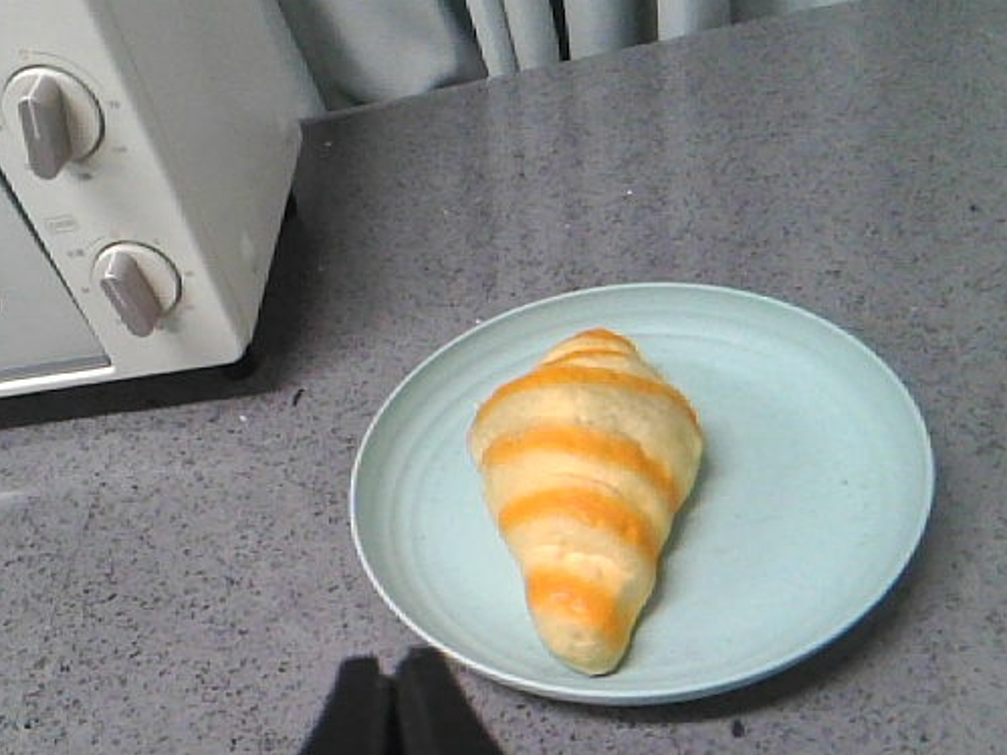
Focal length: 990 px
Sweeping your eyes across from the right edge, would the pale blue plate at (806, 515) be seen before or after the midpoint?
before
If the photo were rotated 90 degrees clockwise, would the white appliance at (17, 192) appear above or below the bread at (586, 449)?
above
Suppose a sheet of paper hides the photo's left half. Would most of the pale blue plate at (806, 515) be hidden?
no
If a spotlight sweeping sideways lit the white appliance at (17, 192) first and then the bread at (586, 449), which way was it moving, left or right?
right
